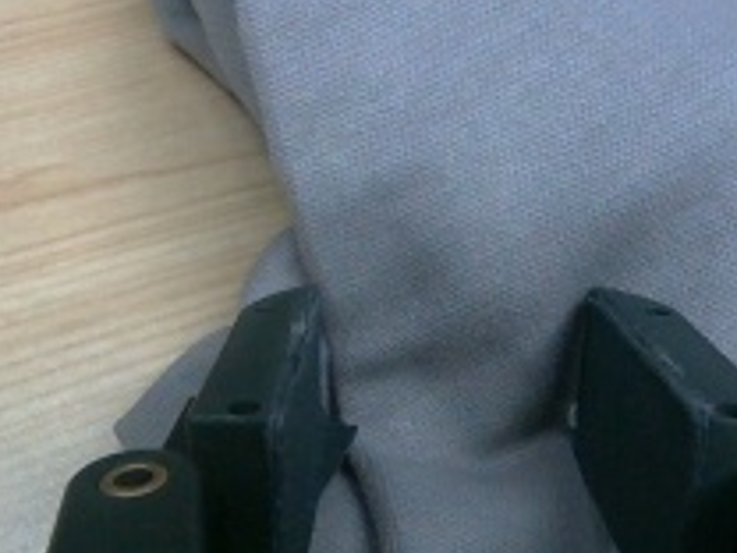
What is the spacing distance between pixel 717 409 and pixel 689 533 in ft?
0.040

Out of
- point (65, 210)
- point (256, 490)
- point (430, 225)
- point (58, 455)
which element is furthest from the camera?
point (65, 210)

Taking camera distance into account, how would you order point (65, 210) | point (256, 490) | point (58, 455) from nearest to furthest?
point (256, 490)
point (58, 455)
point (65, 210)

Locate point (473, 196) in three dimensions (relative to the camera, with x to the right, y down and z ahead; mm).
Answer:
(13, -10, 95)

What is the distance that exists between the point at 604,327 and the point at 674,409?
0.019 metres

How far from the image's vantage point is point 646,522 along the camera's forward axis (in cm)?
7.9

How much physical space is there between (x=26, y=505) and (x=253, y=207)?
6.4cm

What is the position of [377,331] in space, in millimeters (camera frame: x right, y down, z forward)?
(1, 7, 98)

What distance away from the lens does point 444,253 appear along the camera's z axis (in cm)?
9.5

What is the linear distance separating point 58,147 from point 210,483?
0.100 m

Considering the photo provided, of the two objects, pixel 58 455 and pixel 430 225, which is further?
pixel 58 455

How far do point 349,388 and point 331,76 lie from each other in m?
0.039

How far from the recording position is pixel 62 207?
0.142 metres

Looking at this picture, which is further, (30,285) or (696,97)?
(30,285)

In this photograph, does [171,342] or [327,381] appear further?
[171,342]

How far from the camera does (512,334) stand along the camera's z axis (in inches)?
3.84

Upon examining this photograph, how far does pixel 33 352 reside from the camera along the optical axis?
12.5 cm

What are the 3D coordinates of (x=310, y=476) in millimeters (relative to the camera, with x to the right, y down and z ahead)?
(-6, 22, 85)

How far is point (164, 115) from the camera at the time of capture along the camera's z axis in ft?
0.516

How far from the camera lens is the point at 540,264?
0.096 metres

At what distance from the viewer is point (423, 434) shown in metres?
0.098

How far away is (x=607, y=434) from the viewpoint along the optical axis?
8.9 cm
